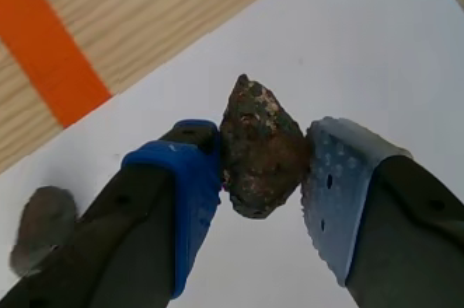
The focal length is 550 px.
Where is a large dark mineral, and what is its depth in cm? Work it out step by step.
Location: (267, 153)
Edge pixels: (222, 147), (309, 144)
Apparent span = sqrt((309 - 222)^2 + (147 - 144)^2) = 87 px
Actual span ≈ 2.1 cm
Depth = focal length * actual span / apparent span = 550 * 2.1 / 87 = 13.3 cm
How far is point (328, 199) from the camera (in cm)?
12.7
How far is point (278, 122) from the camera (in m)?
0.131
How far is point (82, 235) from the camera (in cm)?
9.1
